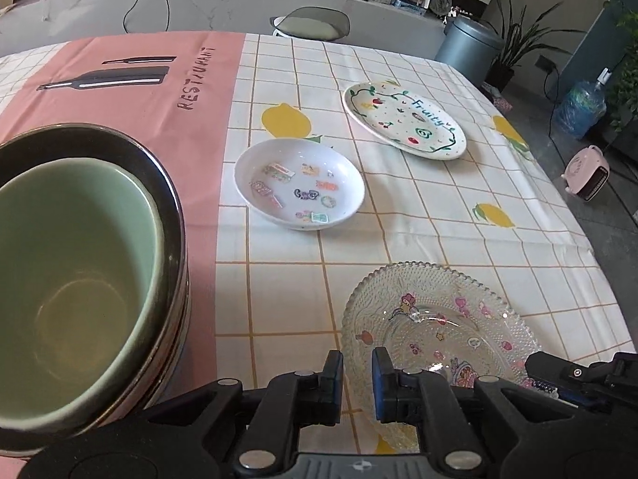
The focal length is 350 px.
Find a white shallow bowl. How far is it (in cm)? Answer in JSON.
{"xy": [299, 186], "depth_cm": 25.3}
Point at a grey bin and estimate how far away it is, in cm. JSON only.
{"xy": [468, 44], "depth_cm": 117.7}
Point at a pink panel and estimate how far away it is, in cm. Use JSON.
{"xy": [148, 96], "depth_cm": 26.7}
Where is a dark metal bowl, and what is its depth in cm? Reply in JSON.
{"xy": [167, 195], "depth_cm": 10.5}
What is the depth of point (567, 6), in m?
1.335
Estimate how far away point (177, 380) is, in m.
0.157
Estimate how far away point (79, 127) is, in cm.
9.9
